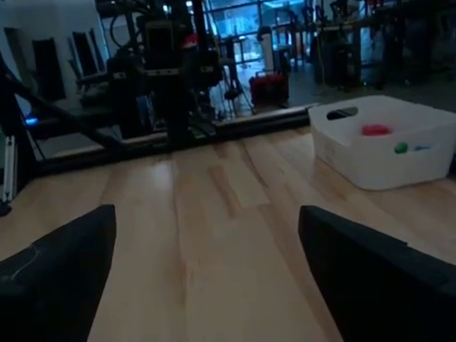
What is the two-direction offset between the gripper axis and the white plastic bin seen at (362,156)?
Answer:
23.0 cm to the right and 8.7 cm down
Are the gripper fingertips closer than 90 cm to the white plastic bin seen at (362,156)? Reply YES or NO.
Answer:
YES
